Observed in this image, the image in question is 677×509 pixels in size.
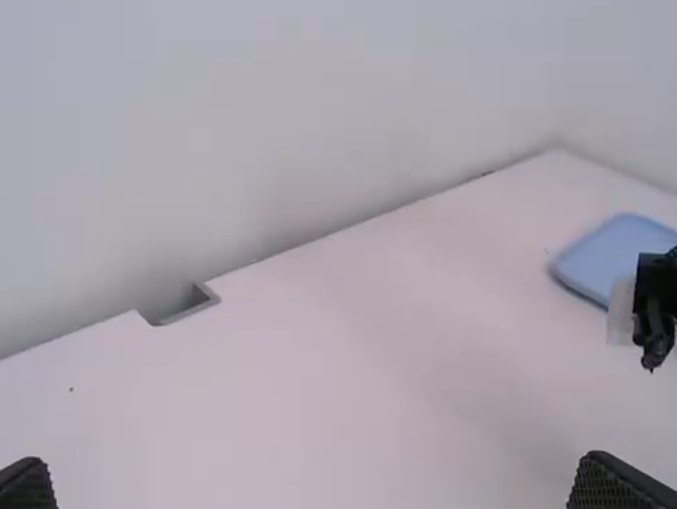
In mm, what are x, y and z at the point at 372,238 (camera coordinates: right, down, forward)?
(37, -17, 604)

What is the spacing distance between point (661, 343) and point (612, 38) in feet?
2.61

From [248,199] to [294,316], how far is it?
122 millimetres

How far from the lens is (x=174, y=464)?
1.055 ft

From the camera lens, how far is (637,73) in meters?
0.89

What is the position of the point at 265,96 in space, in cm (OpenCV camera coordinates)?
(-6.2, -13.4, 46.5)

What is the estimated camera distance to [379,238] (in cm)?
60.7

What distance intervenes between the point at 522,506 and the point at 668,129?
2.503ft

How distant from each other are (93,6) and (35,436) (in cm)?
26.8

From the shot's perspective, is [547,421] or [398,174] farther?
[398,174]

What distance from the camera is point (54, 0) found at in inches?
12.35

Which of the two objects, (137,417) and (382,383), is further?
(382,383)

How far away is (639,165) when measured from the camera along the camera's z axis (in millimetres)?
934

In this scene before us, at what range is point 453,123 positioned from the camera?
2.348ft

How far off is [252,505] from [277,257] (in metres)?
0.27

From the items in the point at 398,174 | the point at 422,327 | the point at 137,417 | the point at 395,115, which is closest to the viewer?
the point at 137,417

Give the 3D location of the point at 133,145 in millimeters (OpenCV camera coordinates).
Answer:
(-151, -79, 393)

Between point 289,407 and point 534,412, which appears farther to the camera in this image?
point 534,412

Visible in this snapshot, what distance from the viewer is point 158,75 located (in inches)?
15.07

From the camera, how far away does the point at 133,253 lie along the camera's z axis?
43.7 cm

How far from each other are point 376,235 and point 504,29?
0.32 metres

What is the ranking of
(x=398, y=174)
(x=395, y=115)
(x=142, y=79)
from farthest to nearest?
1. (x=398, y=174)
2. (x=395, y=115)
3. (x=142, y=79)

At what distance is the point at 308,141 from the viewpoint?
53.2 centimetres
